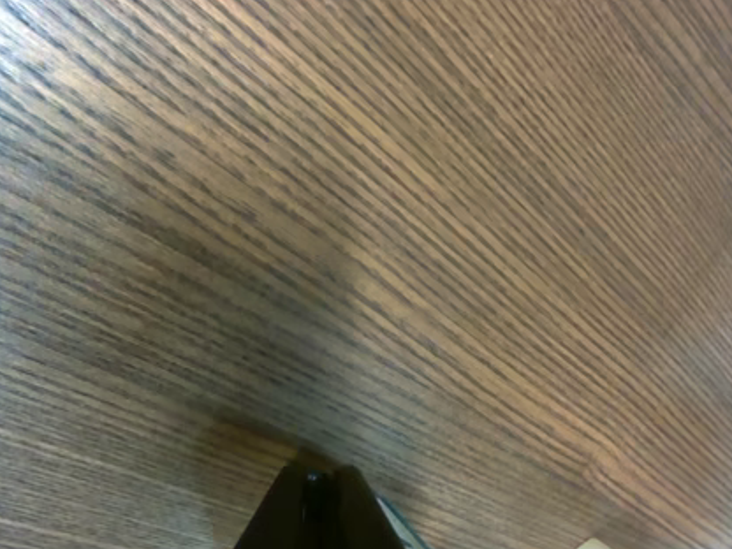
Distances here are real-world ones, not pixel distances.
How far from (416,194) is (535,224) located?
3.7 centimetres

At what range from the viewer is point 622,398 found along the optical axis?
7.08 inches

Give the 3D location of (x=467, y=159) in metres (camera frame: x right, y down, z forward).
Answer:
(0.023, -0.026, 0.133)

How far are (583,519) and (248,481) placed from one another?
11.8 cm

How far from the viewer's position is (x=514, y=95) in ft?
0.445

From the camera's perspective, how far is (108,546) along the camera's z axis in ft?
0.369

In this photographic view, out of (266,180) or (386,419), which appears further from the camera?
(386,419)

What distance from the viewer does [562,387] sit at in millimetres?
166

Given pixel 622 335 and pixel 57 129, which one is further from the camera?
pixel 622 335

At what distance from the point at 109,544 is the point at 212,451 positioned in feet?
0.091

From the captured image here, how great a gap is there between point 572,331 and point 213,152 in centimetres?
11.0

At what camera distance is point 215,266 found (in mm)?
111

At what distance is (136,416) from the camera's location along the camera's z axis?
4.32 inches

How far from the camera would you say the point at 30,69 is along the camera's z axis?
9.0 centimetres

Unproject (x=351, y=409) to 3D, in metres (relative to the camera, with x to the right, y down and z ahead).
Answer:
(-0.004, 0.032, 0.133)

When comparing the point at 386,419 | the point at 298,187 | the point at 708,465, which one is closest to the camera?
the point at 298,187

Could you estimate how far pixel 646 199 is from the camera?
0.164 meters

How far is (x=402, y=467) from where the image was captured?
0.144 meters

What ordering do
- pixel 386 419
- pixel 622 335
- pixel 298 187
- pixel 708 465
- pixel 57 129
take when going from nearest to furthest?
pixel 57 129 → pixel 298 187 → pixel 386 419 → pixel 622 335 → pixel 708 465

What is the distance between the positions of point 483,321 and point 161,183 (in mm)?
85

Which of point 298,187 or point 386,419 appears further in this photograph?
point 386,419

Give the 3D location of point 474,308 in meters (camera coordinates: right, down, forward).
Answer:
(0.027, 0.009, 0.144)

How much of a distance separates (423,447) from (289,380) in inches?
1.73
